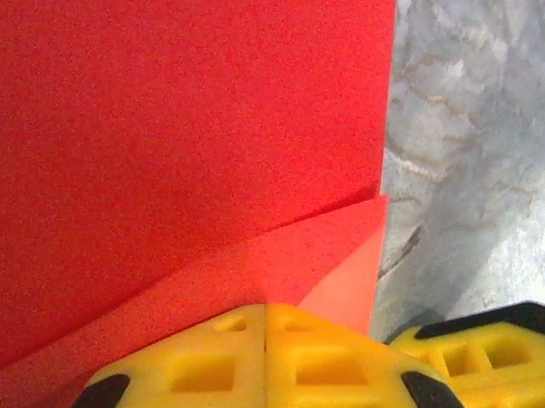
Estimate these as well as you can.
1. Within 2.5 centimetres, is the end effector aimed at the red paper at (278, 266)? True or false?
true
